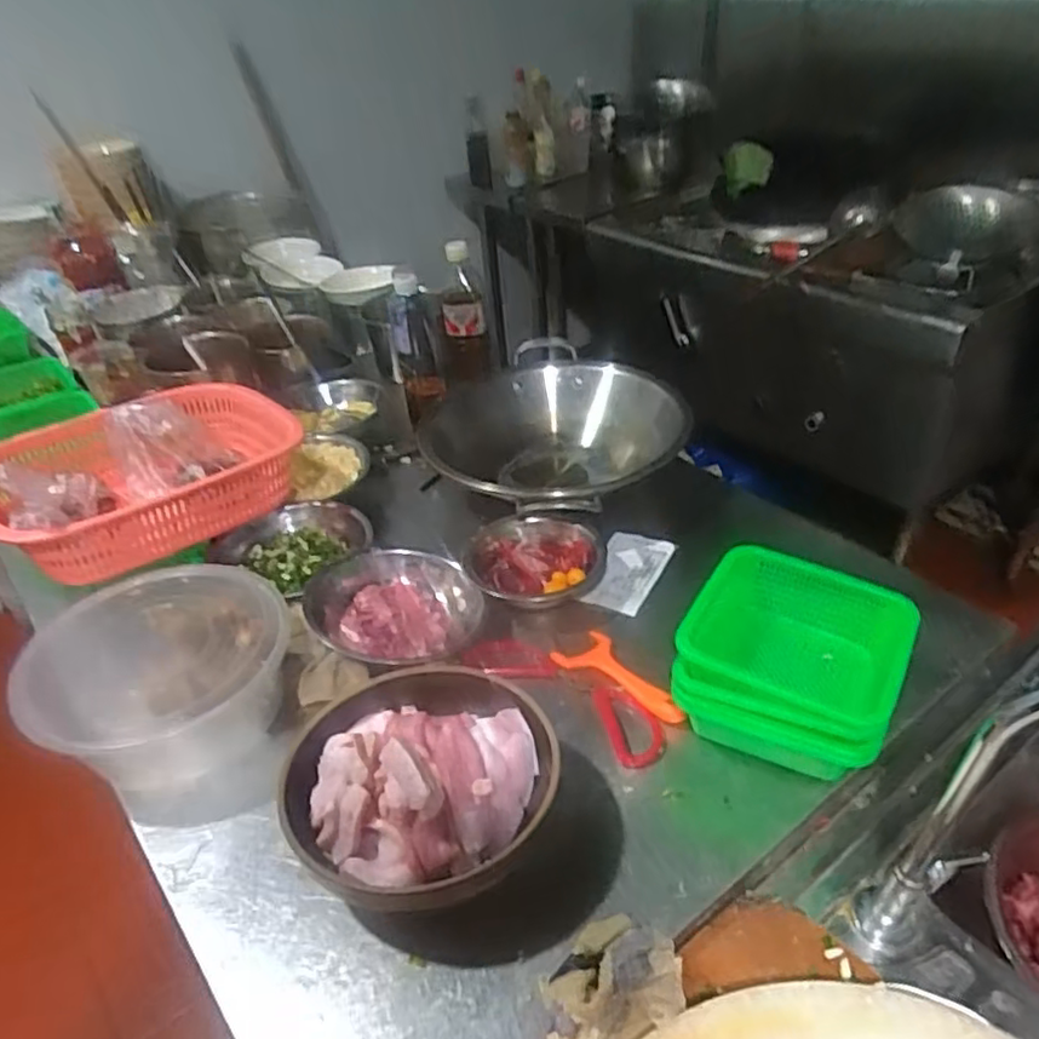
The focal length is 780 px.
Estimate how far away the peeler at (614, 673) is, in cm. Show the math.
Opposite edges: (552, 651), (684, 722)
Real span: about 14.8 cm
Span in pixels = sqrt((684 - 552)^2 + (722 - 651)^2) = 150 px
Distance from the camera = focal length * real span / span in pixels = 780 * 14.8 / 150 = 77.0 cm
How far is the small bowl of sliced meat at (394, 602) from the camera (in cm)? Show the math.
Opposite edges: (302, 609), (485, 609)
Real span: about 19.9 cm
Span in pixels = 485 - 302 = 183 px
Distance from the camera = focal length * real span / span in pixels = 780 * 19.9 / 183 = 84.8 cm
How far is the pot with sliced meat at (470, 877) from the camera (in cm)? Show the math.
Opposite edges: (279, 789), (558, 789)
Real span: about 23.0 cm
Span in pixels = 558 - 279 = 279 px
Distance from the camera = focal length * real span / span in pixels = 780 * 23.0 / 279 = 64.3 cm
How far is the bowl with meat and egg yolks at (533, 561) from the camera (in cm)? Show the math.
Opposite edges: (463, 559), (604, 559)
Real span: about 16.1 cm
Span in pixels = 604 - 463 = 141 px
Distance from the camera = focal length * real span / span in pixels = 780 * 16.1 / 141 = 89.1 cm
